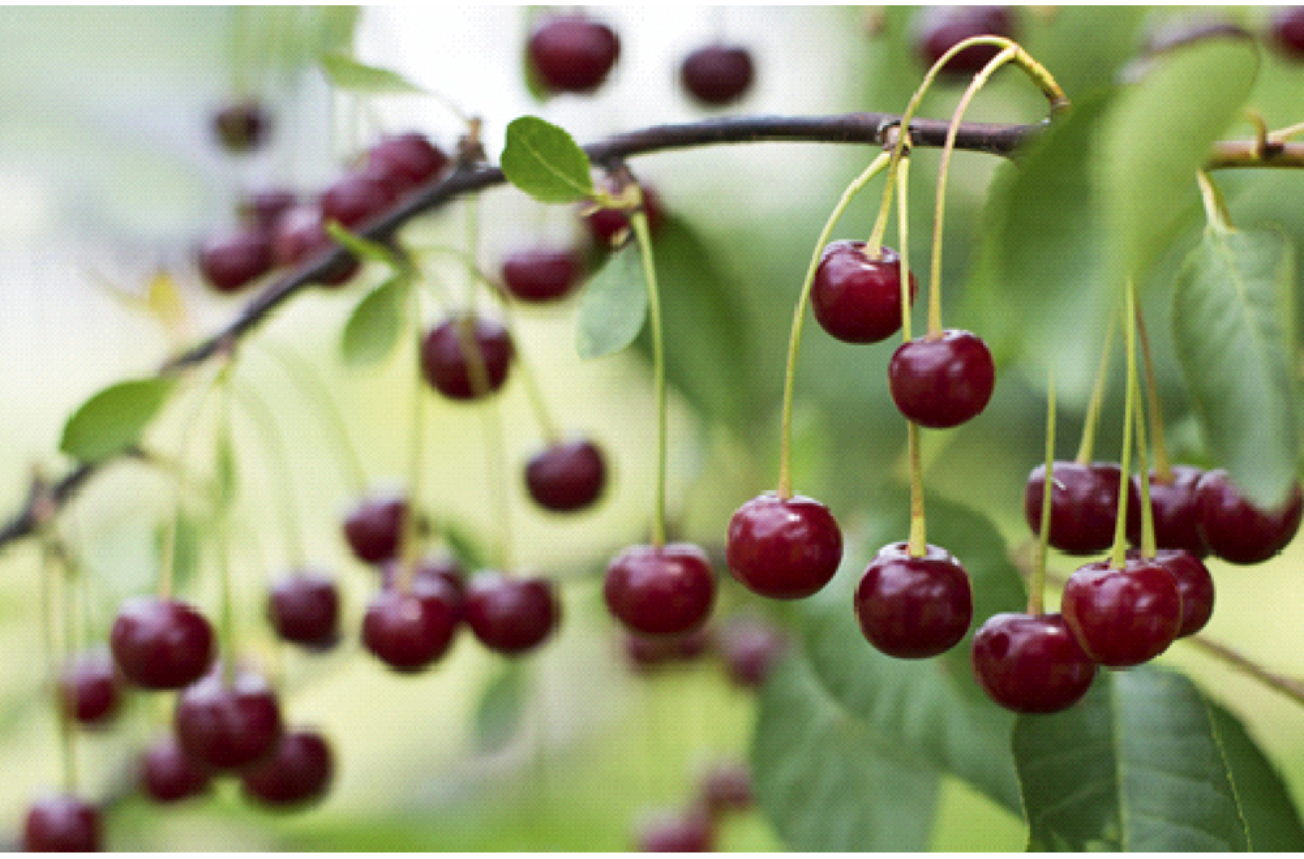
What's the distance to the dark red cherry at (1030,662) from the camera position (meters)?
0.260 m, roughly.
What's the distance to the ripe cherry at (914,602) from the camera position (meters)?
0.260 m, roughly.
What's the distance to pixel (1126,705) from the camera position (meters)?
0.307 m, roughly.
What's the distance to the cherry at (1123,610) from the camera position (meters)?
0.247 m, roughly.
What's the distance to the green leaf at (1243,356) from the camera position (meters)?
0.223 m, roughly.
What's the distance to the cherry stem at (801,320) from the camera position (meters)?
0.266 m, roughly.
